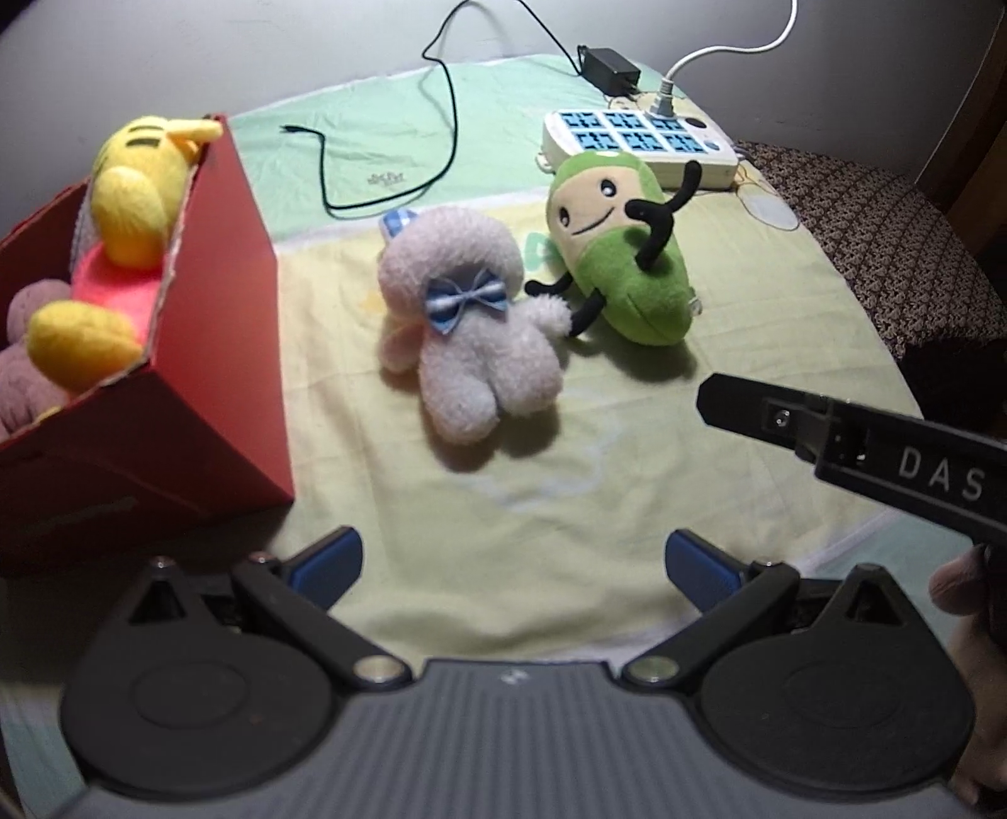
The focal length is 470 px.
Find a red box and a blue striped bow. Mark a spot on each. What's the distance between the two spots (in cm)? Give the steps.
Red box: pixel (221, 353), depth ≈ 16.6 cm
Blue striped bow: pixel (462, 299), depth ≈ 21.8 cm
Offset in the image plane ≈ 10.3 cm
Depth offset = 21.8 - 16.6 = 5.2 cm
Straight-line distance = √(offset in the image plane² + depth offset²) = √(10.3² + 5.2²) = 11.5 cm
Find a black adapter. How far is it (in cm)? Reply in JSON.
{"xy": [608, 67], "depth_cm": 40.6}
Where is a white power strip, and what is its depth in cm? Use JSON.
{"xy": [636, 142], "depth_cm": 32.9}
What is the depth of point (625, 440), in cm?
24.5
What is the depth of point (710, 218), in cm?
33.8
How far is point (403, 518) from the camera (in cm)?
22.0
